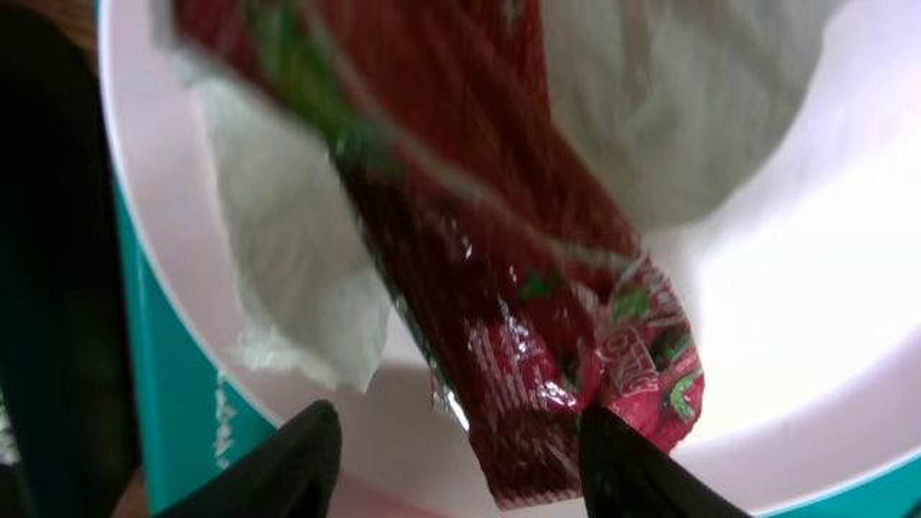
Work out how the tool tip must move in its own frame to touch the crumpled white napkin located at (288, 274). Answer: Left 0.039 m, up 0.023 m, forward 0.023 m.
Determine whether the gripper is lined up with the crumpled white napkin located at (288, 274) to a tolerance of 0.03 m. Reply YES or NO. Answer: NO.
